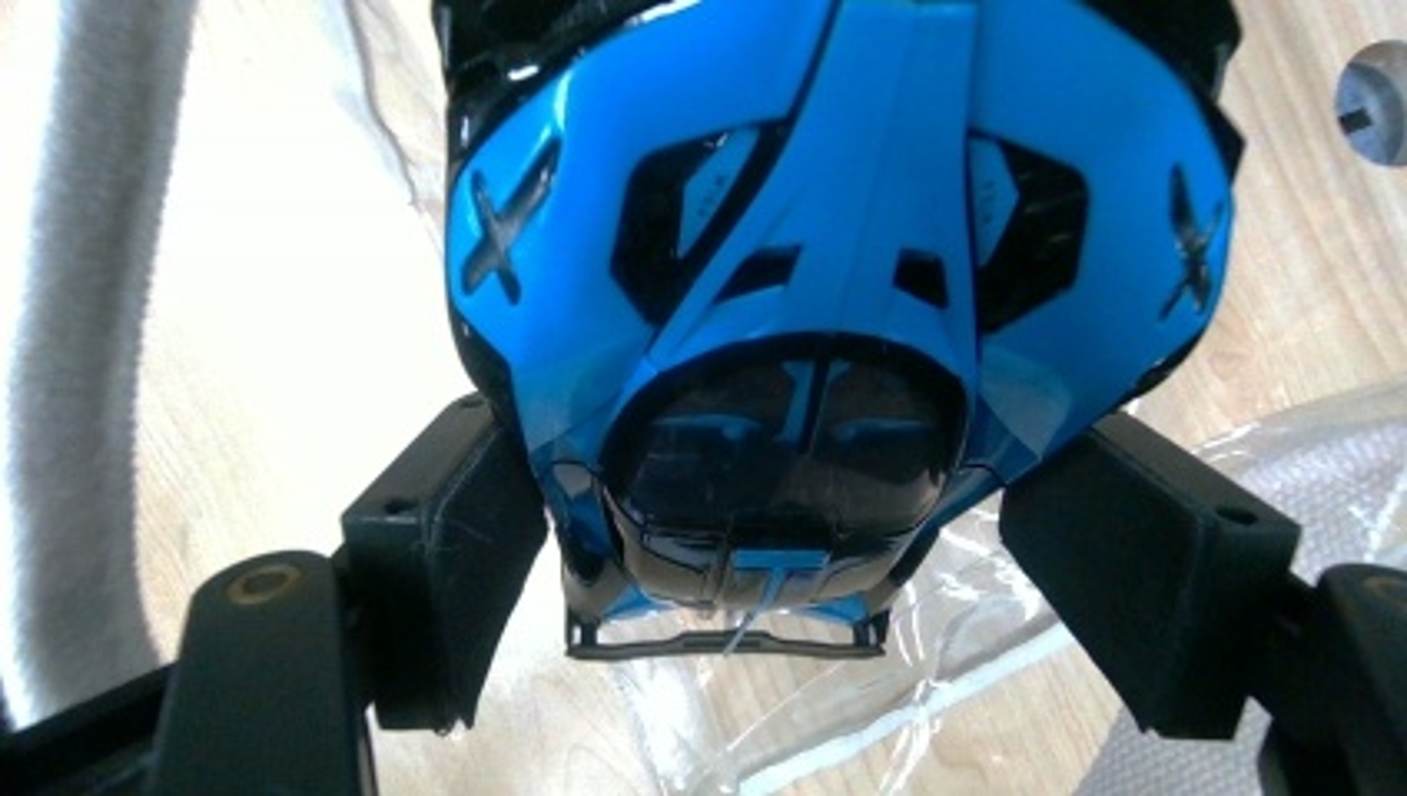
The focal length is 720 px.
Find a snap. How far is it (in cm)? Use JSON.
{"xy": [1372, 104], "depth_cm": 28.3}
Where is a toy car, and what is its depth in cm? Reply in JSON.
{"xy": [841, 283], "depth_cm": 5.6}
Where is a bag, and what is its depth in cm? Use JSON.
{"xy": [927, 648], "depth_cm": 26.5}
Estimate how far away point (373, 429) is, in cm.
24.7
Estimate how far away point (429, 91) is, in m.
0.250
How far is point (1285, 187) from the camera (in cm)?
28.0
